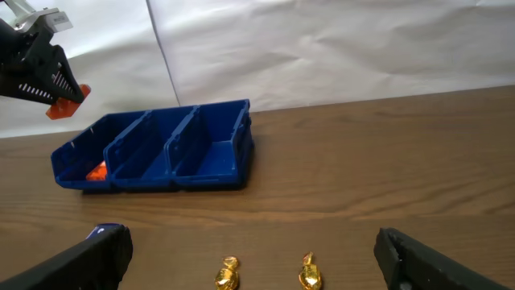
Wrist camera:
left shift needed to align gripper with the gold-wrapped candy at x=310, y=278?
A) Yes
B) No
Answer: B)
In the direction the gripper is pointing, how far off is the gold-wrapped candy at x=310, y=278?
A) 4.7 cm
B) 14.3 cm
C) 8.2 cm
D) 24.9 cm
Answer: C)
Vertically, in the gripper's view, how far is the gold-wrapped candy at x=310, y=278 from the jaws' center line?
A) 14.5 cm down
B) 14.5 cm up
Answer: A)
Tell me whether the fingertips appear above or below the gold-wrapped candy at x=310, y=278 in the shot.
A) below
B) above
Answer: B)
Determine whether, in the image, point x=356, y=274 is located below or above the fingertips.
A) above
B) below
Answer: B)
